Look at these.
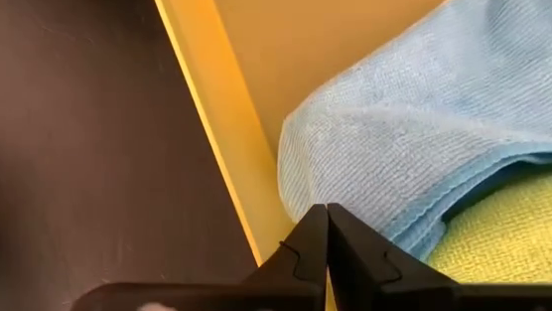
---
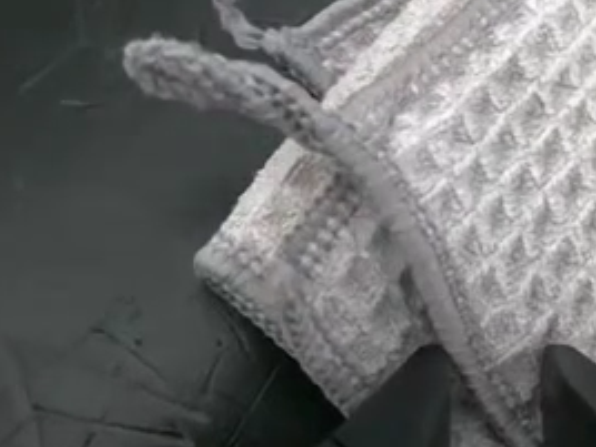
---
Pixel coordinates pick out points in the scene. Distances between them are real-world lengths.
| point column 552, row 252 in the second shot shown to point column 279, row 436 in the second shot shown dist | 5.3 cm |
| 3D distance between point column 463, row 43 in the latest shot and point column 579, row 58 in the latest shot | 2.2 cm |
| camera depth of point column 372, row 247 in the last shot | 11.2 cm |
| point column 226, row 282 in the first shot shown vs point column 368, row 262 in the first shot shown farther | point column 226, row 282 in the first shot shown |
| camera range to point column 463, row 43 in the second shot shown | 12.3 cm |
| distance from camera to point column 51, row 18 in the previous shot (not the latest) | 20.4 cm |
